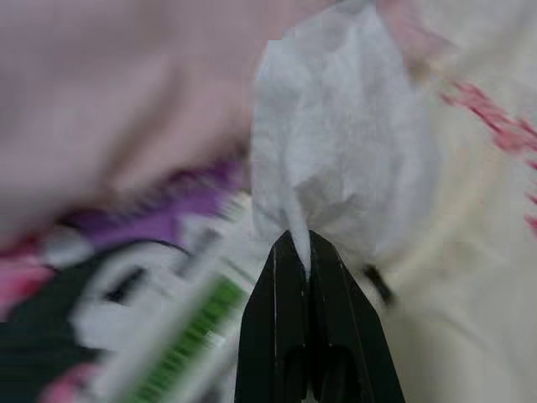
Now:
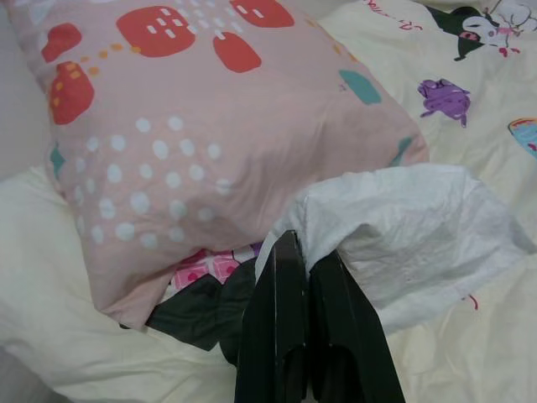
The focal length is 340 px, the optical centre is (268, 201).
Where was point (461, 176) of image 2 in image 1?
moved
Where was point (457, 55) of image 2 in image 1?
out of view
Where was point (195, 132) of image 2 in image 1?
out of view
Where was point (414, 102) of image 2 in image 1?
out of view
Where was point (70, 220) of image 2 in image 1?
out of view
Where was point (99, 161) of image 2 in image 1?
out of view
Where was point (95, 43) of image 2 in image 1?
out of view
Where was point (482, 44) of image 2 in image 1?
out of view
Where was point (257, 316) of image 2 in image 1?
on the gripper
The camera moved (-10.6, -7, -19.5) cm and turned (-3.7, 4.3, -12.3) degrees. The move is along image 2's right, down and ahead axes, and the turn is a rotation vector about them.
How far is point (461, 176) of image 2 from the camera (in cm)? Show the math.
Same point in image 1: it moved, so can't triangulate
Depth by eye ≈ 11.6 cm
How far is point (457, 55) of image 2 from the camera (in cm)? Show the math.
Same point in image 1: out of view, so can't triangulate
Depth by eye ≈ 60.9 cm
